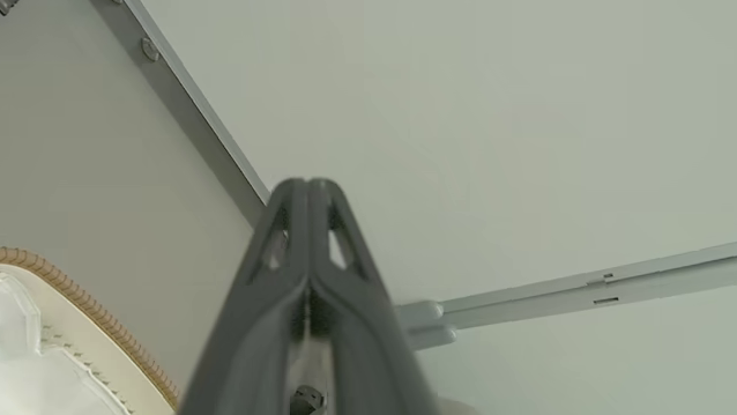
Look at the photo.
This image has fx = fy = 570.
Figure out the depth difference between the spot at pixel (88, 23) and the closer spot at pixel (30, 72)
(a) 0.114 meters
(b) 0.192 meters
a
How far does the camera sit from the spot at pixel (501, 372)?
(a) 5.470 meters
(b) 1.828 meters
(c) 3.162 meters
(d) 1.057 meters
d
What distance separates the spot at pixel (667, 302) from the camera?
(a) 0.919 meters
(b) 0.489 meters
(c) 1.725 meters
a
